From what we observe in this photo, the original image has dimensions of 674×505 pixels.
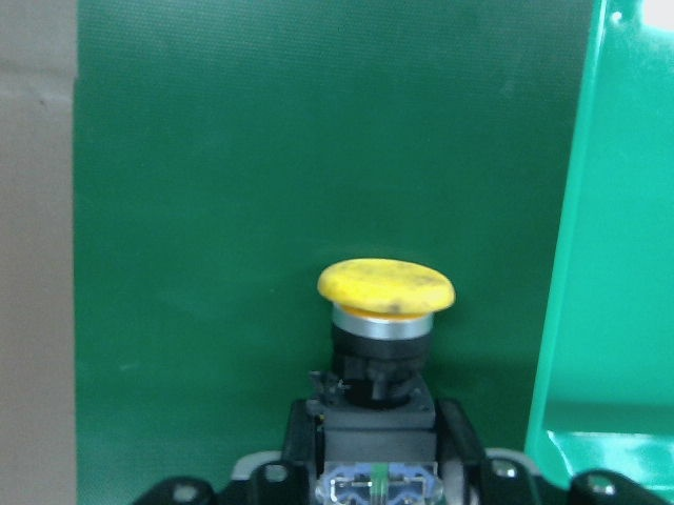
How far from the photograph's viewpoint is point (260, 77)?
0.451 feet

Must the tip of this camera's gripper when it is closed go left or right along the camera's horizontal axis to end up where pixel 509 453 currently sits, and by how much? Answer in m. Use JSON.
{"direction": "right", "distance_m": 0.032}

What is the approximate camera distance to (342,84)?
140 millimetres

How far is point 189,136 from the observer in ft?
0.455

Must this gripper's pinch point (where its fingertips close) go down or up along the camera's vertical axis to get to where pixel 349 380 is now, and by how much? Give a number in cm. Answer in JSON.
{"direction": "up", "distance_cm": 2.1}

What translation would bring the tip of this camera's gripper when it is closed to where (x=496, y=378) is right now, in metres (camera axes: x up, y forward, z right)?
(0.018, 0.001, 0.040)

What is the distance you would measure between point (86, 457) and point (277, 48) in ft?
0.455

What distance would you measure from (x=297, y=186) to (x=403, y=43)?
0.051 meters

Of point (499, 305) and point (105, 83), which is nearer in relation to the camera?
point (105, 83)

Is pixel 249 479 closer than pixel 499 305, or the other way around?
pixel 249 479

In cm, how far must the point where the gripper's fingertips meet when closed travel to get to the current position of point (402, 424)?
2.2

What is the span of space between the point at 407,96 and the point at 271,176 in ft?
0.151

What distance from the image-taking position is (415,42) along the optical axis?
0.139m

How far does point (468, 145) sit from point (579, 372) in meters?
0.154

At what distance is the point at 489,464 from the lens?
0.114 m

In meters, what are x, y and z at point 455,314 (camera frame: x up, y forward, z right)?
(-0.021, 0.155, 0.036)

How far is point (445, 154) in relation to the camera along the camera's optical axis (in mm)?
146

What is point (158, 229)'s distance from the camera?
0.468ft

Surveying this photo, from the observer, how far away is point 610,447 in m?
0.241

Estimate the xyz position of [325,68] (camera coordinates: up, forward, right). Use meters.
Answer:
(0.051, 0.138, -0.005)

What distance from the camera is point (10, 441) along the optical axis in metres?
0.227

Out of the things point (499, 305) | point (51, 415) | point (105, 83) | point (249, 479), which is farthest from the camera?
point (51, 415)

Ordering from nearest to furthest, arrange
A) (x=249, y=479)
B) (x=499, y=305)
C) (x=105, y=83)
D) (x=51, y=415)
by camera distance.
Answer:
(x=249, y=479) → (x=105, y=83) → (x=499, y=305) → (x=51, y=415)

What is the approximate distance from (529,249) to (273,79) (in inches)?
3.67

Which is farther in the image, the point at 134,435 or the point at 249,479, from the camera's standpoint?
the point at 134,435

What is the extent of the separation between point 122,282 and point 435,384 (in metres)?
0.103

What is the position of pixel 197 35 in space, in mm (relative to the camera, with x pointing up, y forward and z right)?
(59, 135, -40)
